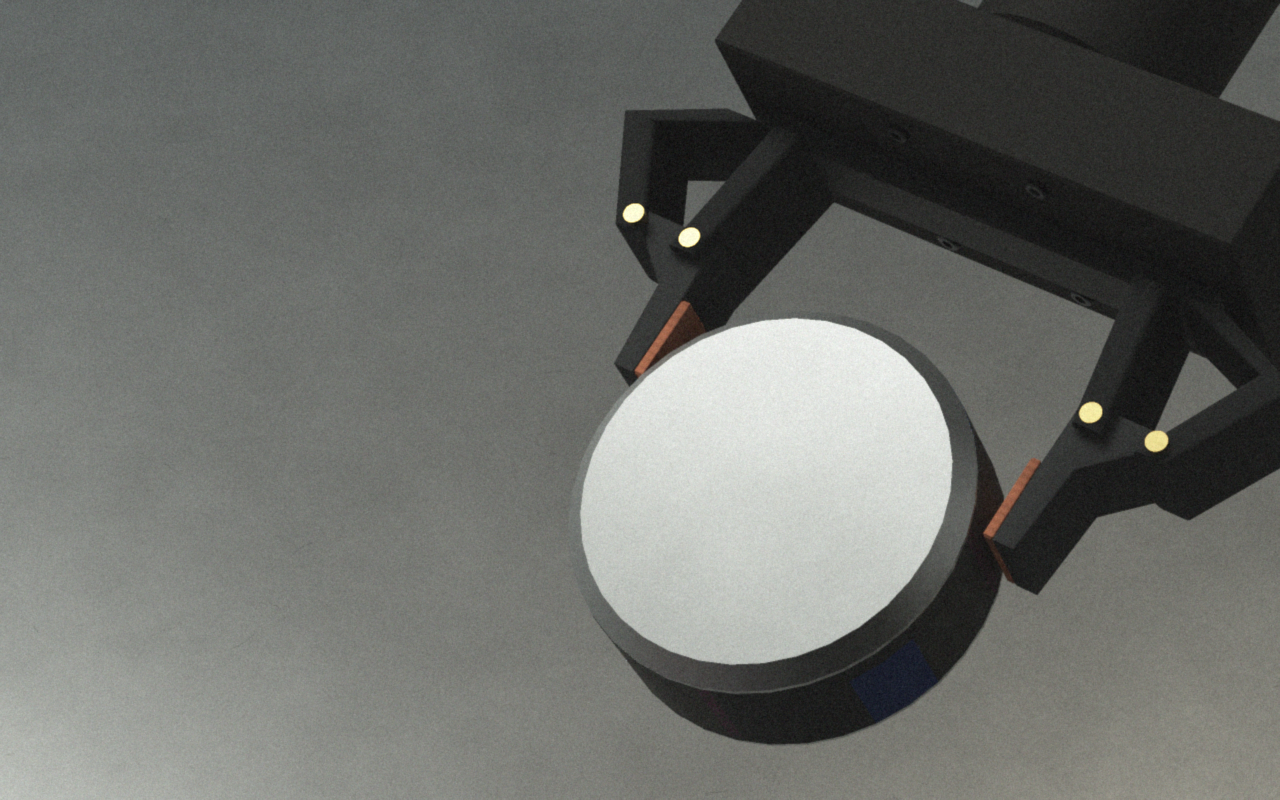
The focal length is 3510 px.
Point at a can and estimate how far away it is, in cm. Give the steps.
Position in the image: (788, 528)
Opposite edges: (683, 345), (894, 715)
Apparent span = √((894 - 683)² + (715 - 345)²) = 426 px
True span ≈ 8.8 cm
Distance from the camera = focal length × true span / apparent span = 3510 × 8.8 / 426 = 72.5 cm
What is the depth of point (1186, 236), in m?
0.684
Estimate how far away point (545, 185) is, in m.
1.241
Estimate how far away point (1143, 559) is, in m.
1.128
